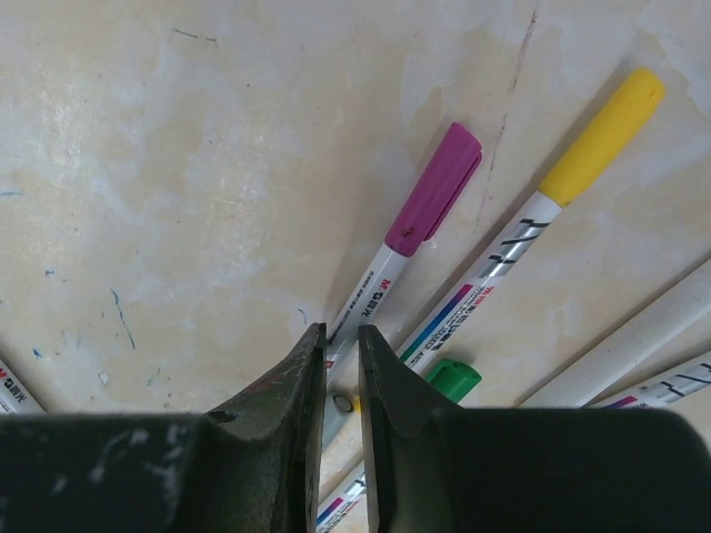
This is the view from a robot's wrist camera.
(1) Distance, the yellow cap at (638, 97) to the magenta cap at (456, 160)? Use centimeters.
Solution: 5.3 centimeters
(2) For the magenta cap at (456, 160), is its width over 3 centimeters?
Solution: No
(3) How wide must the gripper open to fit around the yellow cap at (638, 97)? Use centimeters.
Solution: 1.2 centimeters
